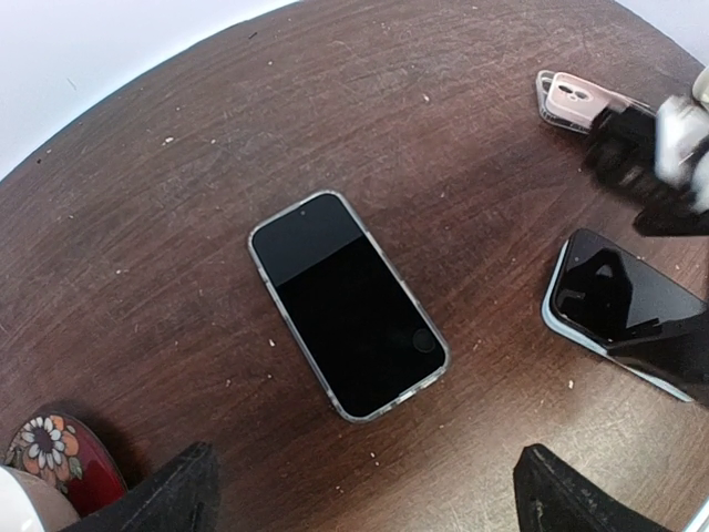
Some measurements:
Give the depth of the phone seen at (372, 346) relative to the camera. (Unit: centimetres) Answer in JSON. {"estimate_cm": 21.9}
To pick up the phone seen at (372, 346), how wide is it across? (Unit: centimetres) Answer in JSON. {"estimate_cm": 7.5}
